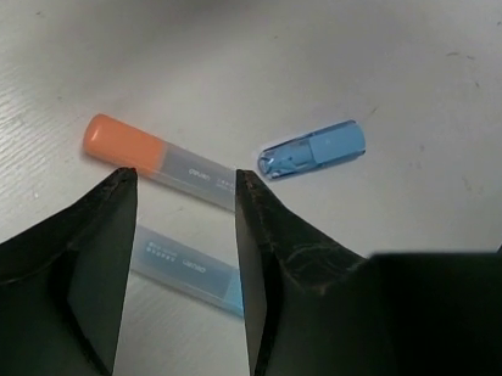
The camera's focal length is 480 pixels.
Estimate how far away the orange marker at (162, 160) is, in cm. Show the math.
Real span: about 2.3 cm
Edges: (155, 181), (170, 143)
Span in pixels = sqrt((170 - 155)^2 + (181 - 143)^2) = 41 px
Depth = focal length * real span / span in pixels = 480 * 2.3 / 41 = 26.9 cm
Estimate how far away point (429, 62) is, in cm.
40.7
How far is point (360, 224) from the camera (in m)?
0.338
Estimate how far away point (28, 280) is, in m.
0.063
